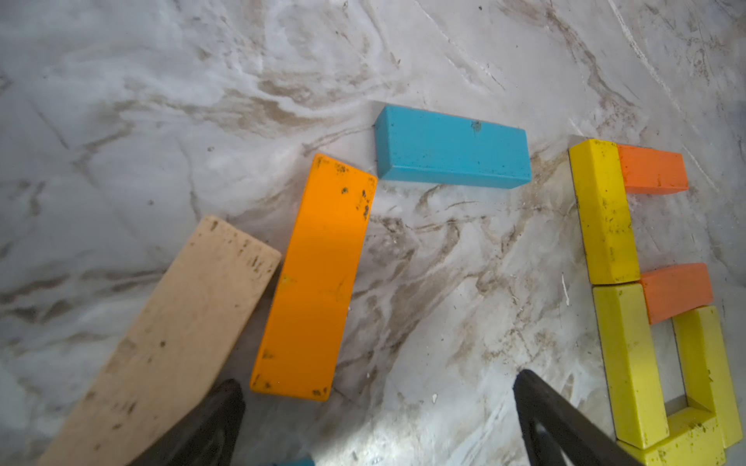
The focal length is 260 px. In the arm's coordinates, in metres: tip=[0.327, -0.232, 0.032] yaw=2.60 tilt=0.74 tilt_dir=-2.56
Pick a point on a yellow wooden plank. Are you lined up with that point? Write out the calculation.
Yellow wooden plank: at (633, 379)
Spot straight below the gripper: (352, 374)
Gap right in the picture: about 0.172 m
Gap up in the picture: about -0.017 m
Picture right, in the arm's axes = (cos(yaw), sin(yaw)) = (cos(2.60), sin(2.60)) = (-0.857, 0.516)
Picture up, in the arm's axes = (-sin(yaw), cos(yaw)) = (-0.516, -0.857)
Move = gap right * picture right + gap up * picture up = 0.172 * (-0.857, 0.516) + (-0.017) * (-0.516, -0.857) = (-0.139, 0.103) m
Goal = tip + move = (0.327, -0.232) + (-0.139, 0.103) = (0.188, -0.129) m
Length of the move = sqrt((-0.139)^2 + 0.103^2) = 0.173 m
Lined up (within 0.02 m)? 0.173 >= 0.02, so no
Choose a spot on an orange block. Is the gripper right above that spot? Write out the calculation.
Orange block: at (654, 172)
Spot straight below the gripper: (352, 374)
Gap right in the picture: about 0.228 m
Gap up in the picture: about 0.114 m
Picture right, in the arm's axes = (cos(yaw), sin(yaw)) = (cos(2.60), sin(2.60)) = (-0.857, 0.516)
Picture up, in the arm's axes = (-sin(yaw), cos(yaw)) = (-0.516, -0.857)
Move = gap right * picture right + gap up * picture up = 0.228 * (-0.857, 0.516) + 0.114 * (-0.516, -0.857) = (-0.254, 0.020) m
Goal = tip + move = (0.327, -0.232) + (-0.254, 0.020) = (0.073, -0.212) m
Length of the move = sqrt((-0.254)^2 + 0.020^2) = 0.255 m
Lined up (within 0.02 m)? 0.255 >= 0.02, so no
